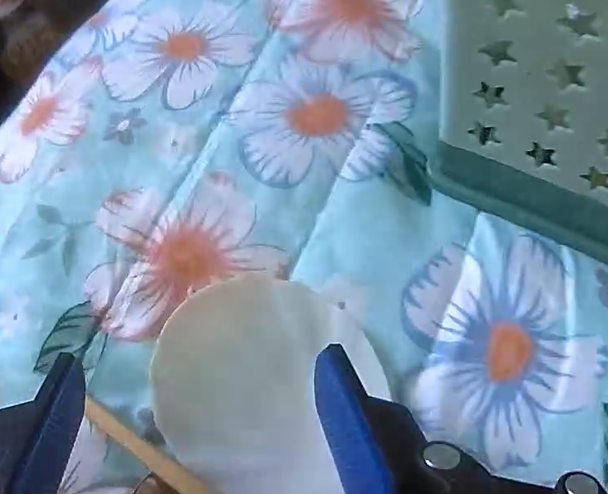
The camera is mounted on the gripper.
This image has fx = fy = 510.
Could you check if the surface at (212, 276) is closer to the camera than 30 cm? yes
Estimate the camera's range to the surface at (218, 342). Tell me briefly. Roughly 15.4 cm from the viewpoint.
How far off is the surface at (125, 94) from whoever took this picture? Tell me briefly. Roughly 19.8 cm from the viewpoint.
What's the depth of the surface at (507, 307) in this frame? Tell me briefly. Around 14.6 cm.
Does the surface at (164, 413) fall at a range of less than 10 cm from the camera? no
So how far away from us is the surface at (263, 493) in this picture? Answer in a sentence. Its depth is about 13.7 cm.
